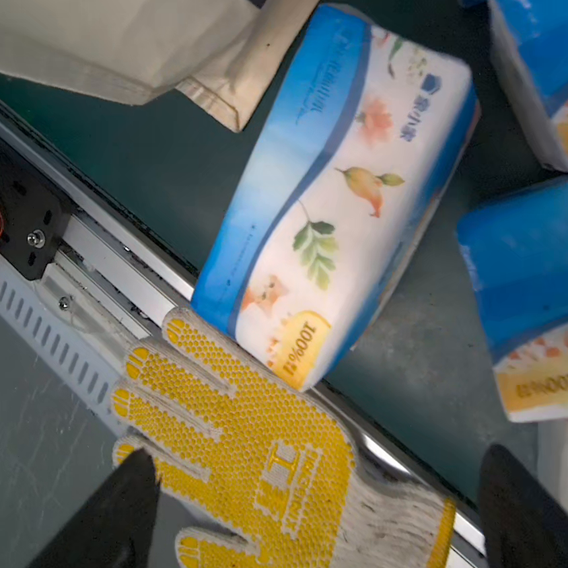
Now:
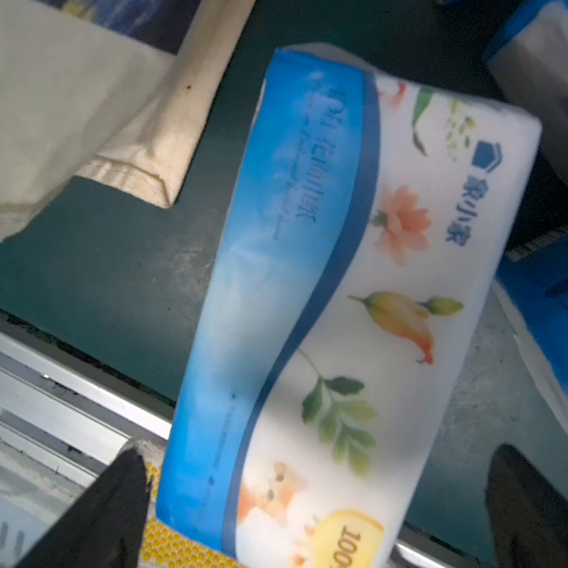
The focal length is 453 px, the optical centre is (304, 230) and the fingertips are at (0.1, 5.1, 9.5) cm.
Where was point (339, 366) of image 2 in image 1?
[321, 214]
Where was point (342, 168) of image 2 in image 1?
[343, 81]
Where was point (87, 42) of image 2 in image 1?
out of view
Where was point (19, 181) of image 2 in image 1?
[151, 67]
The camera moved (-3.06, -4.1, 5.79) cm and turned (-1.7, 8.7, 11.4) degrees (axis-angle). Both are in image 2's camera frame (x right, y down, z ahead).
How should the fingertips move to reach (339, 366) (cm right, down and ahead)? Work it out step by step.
Match in image 1: (321, 214)
Lens distortion: small
With the camera's turn undone = (321, 214) rotated by (1.7, -8.7, -11.4) degrees = (248, 204)
Parallax in y = 204 - 366 = -162 px
Pixels from centre = 204 - 230 = -26 px
Depth = (focal length * move down - pixels from centre * move ahead) / parallax = (453 * (-4.1) - (-26) * 5.79) / (-162) = (-1857.3 - (-150.54)) / (-162) = -1706.76 / (-162) = 10.5 cm
Right of the camera: about 0.8 cm
Down from the camera: about 3.0 cm
From the fingertips = (right, down, depth) - fingertips = (0.8, 3.0, 10.5) - (0.1, 5.1, 9.5) = (0.7, -2.1, 1.0) cm
Between the fingers? no
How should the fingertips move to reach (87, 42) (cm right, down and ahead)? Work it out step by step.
Match in image 1: out of view, so can't triangulate
Estimated depth: about 10.8 cm
Right of the camera: about -5.2 cm
Down from the camera: about -4.2 cm
From the fingertips = (right, down, depth) - fingertips = (-5.2, -4.2, 10.8) - (0.1, 5.1, 9.5) = (-5.3, -9.3, 1.3) cm
Between the fingers? no
